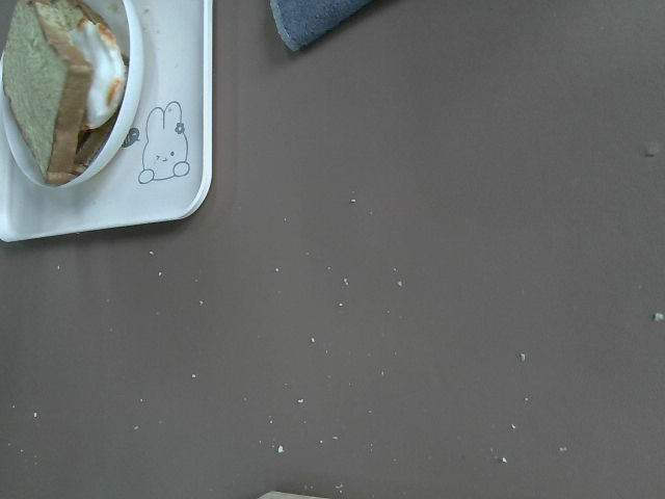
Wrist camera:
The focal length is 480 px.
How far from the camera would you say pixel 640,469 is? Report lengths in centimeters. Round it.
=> The camera is 22 centimeters from pixel 640,469.
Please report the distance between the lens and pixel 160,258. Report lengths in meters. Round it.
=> I'd say 0.39 meters.
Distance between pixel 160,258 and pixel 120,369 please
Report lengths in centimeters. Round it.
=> About 10 centimeters apart.
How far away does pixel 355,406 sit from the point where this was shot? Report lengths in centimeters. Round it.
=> Around 29 centimeters.
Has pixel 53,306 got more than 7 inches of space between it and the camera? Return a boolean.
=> true
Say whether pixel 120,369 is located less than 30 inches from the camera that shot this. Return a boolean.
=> true
